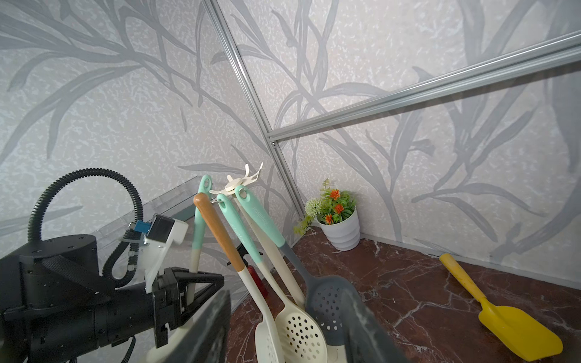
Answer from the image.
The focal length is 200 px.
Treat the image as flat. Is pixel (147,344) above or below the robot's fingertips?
below
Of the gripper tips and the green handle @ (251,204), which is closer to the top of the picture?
the green handle @ (251,204)
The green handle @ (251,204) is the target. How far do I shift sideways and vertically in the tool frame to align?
left 4.5cm; down 5.6cm
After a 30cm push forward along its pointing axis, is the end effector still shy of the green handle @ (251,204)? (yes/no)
no
